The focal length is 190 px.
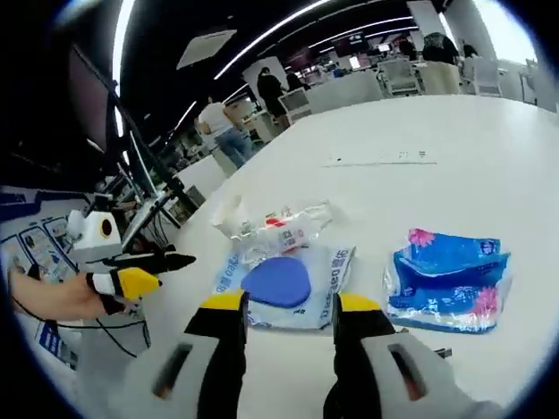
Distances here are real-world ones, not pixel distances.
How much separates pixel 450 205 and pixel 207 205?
705mm

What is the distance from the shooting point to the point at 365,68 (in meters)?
2.235

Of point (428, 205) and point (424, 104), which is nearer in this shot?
point (428, 205)

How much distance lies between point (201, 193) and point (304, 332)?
2.139 m

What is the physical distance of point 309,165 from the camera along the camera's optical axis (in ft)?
1.599

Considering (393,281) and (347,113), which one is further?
(347,113)

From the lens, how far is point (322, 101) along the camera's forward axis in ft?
3.176

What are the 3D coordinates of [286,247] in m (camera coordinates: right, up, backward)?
(0.010, -0.053, -0.264)

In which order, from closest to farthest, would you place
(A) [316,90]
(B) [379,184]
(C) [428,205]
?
(C) [428,205], (B) [379,184], (A) [316,90]

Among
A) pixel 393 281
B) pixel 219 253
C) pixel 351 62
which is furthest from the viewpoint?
pixel 351 62

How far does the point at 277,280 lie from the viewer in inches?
9.47

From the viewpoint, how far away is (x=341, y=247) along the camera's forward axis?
9.35 inches

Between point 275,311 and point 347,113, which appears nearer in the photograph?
point 275,311

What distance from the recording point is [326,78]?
287.5 cm

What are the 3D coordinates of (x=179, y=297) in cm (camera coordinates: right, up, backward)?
(-22.1, -19.0, -33.8)

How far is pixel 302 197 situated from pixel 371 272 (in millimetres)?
225

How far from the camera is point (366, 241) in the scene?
0.227m

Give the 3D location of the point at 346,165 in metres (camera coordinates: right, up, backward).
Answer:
(0.149, 0.098, -0.394)

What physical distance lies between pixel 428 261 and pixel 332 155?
37.8 centimetres

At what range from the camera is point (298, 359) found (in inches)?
5.99

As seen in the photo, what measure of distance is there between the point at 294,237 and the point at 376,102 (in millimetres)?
820

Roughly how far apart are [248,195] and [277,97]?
303.6 cm

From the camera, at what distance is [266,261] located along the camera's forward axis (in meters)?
0.279
